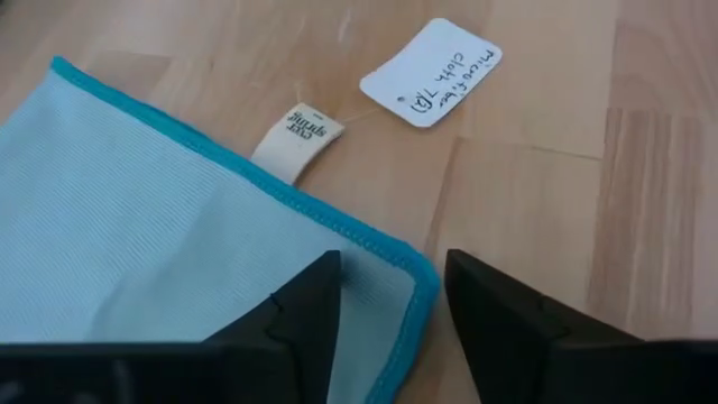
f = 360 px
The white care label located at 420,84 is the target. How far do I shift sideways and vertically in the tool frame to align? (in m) To line the gripper up with the white care label located at 420,84 in its own frame, it should move 0.011 m to the right and 0.052 m up.
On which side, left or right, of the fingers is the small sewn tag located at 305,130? For the small sewn tag located at 305,130, it's left.
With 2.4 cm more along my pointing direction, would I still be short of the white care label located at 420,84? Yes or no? Yes
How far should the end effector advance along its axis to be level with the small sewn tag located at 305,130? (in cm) Still 3.8 cm.
